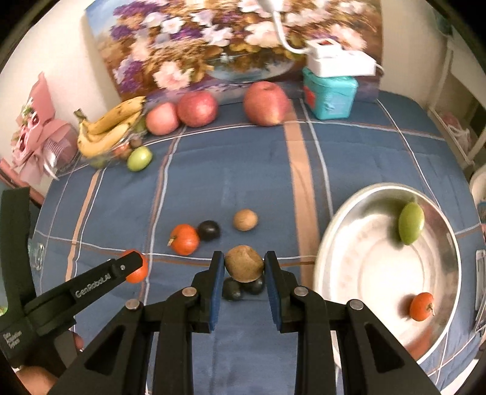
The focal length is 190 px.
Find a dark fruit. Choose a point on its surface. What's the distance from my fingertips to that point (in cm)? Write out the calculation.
Where the fingertips would meet: at (243, 259), depth ≈ 12.9 cm
Dark fruit: at (209, 230), depth ≈ 20.8 cm
Ahead = object depth - fingertip depth = 20.8 - 12.9 = 7.9 cm
Right of the fingertips ≈ -3.8 cm
Down from the fingertips ≈ -1.2 cm
Straight-line distance = √(ahead² + right² + down²) = √(7.9² + (-3.8)² + (-1.2)²) = 8.8 cm
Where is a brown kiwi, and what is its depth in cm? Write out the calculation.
Position in the image: (245, 219)
Edges: (233, 220), (258, 220)
Apparent span = 258 - 233 = 25 px
Physical span ≈ 2.8 cm
Distance from the camera = focal length · physical span / apparent span = 190 · 2.8 / 25 = 21.3 cm
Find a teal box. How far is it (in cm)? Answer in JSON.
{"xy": [330, 93], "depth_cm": 22.7}
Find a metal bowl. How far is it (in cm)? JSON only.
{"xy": [349, 243], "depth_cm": 18.6}
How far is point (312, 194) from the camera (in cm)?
21.7
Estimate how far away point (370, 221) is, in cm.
19.0
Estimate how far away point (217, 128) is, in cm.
30.9
